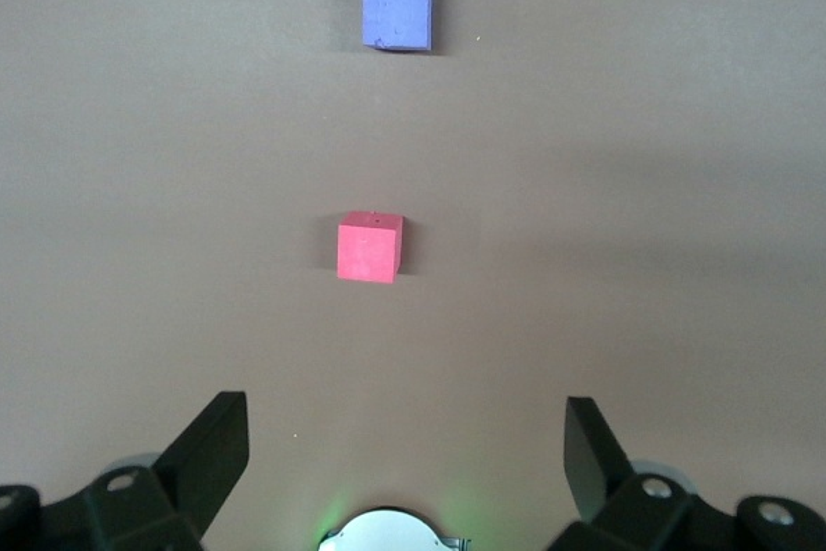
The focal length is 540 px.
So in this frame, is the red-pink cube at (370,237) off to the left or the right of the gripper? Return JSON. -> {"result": "left"}
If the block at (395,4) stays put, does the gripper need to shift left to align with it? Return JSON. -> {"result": true}
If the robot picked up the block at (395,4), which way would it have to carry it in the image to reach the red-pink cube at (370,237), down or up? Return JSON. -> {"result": "down"}
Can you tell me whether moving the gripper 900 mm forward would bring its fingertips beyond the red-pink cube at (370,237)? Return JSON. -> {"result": true}
